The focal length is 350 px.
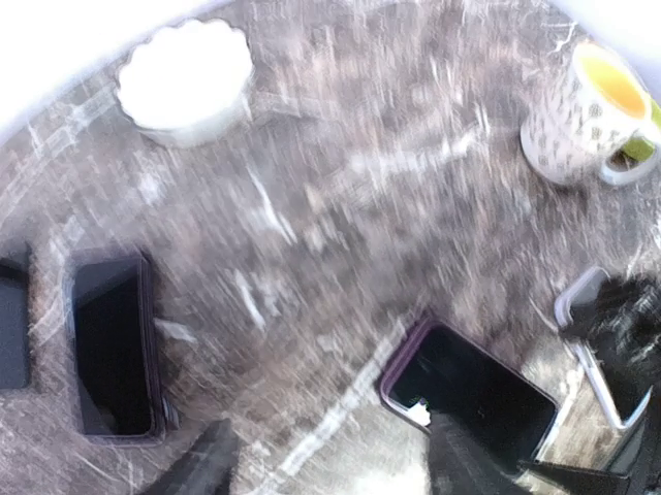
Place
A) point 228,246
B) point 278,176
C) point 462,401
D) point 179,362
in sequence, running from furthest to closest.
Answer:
1. point 278,176
2. point 228,246
3. point 179,362
4. point 462,401

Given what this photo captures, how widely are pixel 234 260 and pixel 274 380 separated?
9.9cm

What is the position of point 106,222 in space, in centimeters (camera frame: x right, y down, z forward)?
(-20.1, -2.5, 28.9)

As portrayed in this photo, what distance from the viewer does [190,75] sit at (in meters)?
0.309

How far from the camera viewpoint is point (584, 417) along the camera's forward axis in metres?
0.231

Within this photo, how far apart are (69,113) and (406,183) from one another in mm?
399

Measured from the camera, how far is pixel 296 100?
33.2 centimetres

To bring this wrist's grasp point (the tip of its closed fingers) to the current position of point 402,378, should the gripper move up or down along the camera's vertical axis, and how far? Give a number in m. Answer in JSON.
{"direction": "down", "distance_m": 0.036}

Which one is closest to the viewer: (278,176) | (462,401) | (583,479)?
(583,479)

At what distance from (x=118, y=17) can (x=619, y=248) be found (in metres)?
0.664

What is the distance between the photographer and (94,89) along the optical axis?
1.141ft

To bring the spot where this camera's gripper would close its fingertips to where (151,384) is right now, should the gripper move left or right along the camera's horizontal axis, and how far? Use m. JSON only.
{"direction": "left", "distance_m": 0.125}

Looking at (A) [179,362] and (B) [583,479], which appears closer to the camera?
(B) [583,479]

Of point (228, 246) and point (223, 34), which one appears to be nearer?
point (228, 246)

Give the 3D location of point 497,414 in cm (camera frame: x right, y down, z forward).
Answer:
(13.1, 12.4, 22.4)

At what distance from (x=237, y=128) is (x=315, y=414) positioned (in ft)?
0.857

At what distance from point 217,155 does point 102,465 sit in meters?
0.297

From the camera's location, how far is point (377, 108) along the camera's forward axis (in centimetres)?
32.9

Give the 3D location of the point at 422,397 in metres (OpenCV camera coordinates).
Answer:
(0.071, 0.104, 0.227)

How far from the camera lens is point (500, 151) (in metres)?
0.316

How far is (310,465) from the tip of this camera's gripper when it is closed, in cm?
17.2

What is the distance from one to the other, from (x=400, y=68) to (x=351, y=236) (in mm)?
209

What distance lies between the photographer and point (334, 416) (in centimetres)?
24.0

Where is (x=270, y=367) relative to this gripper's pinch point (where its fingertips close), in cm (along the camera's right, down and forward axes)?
(-4.1, 3.4, 15.9)

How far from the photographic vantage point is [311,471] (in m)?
0.226

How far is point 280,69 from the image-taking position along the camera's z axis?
347mm

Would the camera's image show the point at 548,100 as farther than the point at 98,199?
No
